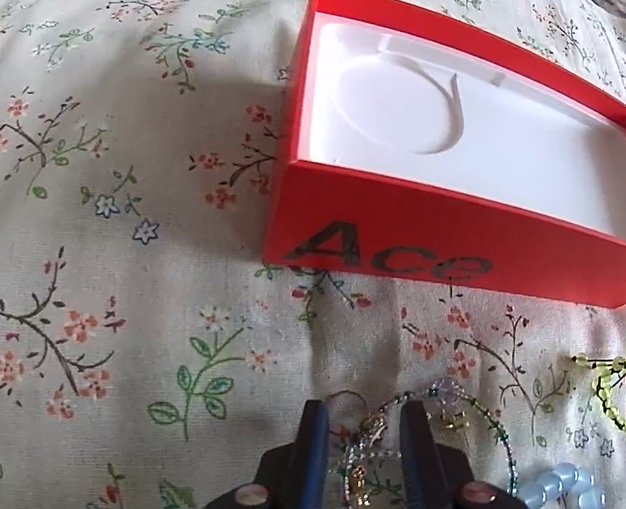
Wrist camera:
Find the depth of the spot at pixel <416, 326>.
0.144 m
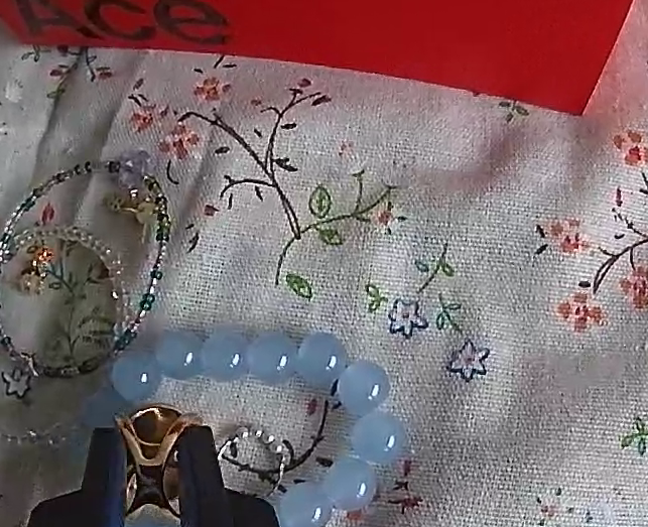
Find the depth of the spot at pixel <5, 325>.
0.157 m
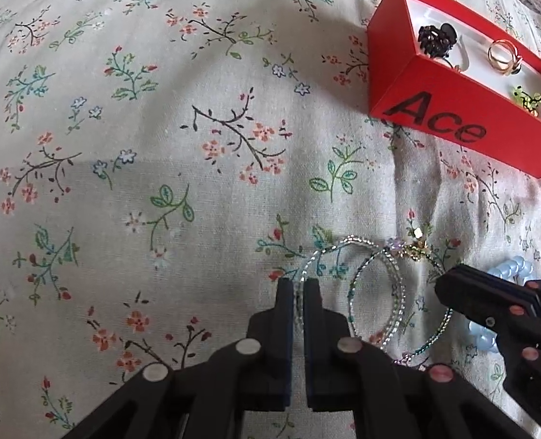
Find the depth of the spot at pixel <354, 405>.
0.064 m
